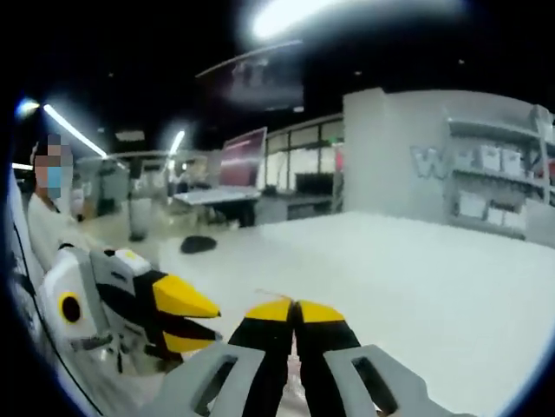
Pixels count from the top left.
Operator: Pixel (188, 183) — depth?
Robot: About 4.06 metres
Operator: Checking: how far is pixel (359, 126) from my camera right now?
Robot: About 2.60 metres
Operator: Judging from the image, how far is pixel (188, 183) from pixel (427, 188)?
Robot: About 4.96 metres
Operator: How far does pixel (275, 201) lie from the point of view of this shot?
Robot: About 2.39 metres
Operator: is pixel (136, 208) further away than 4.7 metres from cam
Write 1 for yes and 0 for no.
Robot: 0
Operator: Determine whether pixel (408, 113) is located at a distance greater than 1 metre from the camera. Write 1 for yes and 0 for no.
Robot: 1
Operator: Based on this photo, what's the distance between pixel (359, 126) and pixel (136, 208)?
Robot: About 4.13 metres
